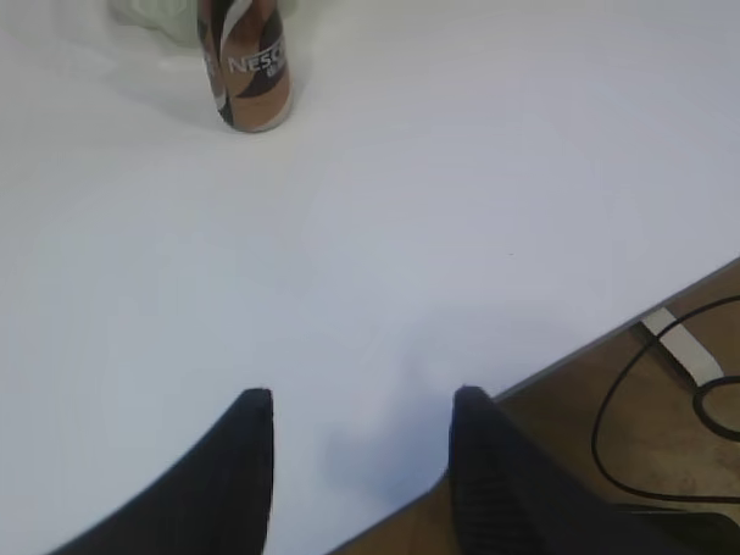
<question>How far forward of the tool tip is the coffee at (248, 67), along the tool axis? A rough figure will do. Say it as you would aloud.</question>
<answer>Thirty-three centimetres</answer>
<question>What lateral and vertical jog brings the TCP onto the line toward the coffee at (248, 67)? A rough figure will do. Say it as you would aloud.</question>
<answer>Seven centimetres left / six centimetres up</answer>
